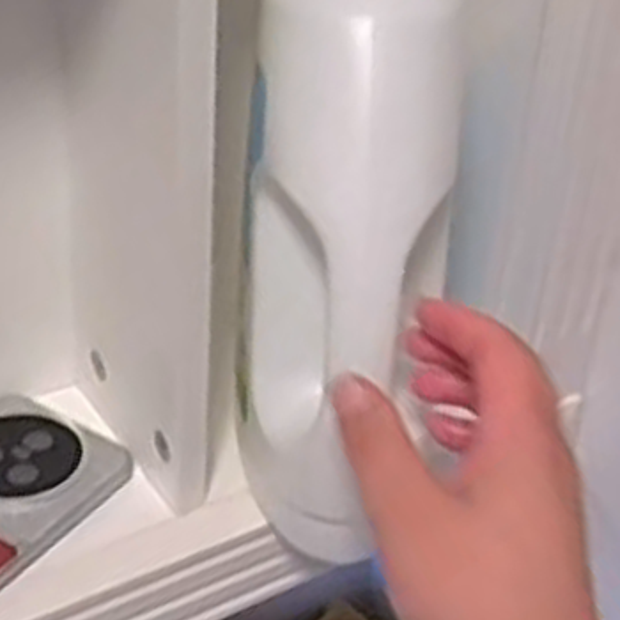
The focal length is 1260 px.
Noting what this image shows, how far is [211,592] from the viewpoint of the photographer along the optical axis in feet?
1.85

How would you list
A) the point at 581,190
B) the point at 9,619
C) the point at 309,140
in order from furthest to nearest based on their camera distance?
the point at 581,190, the point at 9,619, the point at 309,140

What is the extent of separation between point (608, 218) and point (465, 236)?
0.07 m

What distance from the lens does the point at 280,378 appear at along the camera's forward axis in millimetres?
524

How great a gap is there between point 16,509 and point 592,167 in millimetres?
293

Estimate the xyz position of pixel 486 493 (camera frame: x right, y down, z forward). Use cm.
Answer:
(5.6, 5.8, 40.2)

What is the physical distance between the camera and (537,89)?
0.55m

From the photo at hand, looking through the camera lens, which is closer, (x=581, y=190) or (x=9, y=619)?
(x=9, y=619)

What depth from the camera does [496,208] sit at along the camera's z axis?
58.0 centimetres

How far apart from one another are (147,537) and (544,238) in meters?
0.23

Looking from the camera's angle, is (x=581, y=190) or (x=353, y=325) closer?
(x=353, y=325)

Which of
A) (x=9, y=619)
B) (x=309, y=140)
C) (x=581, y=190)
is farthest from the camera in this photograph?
(x=581, y=190)

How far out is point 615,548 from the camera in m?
0.67

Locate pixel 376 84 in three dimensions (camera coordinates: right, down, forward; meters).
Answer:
(0.025, -0.084, 0.467)

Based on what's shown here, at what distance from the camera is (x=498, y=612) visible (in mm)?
387

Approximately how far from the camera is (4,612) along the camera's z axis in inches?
20.54

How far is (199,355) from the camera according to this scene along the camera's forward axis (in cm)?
52.8

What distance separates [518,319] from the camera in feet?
1.98

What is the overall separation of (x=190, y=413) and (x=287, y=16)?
0.17 metres

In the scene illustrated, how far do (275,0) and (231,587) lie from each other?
0.842 feet

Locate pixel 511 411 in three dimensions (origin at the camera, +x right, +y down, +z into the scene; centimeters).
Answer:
(6.6, 3.3, 41.7)

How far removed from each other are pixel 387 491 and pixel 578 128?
0.22 meters
